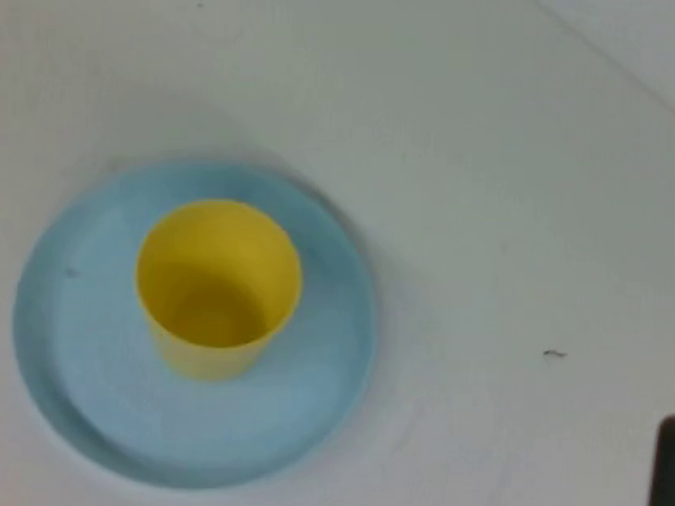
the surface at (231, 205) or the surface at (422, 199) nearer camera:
The surface at (231, 205).
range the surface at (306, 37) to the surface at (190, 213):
184 mm.
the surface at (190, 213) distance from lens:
459 mm.
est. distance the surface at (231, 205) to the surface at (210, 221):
14 mm.
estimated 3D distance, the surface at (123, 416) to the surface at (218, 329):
64 mm.
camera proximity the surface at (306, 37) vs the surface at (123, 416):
The surface at (123, 416).
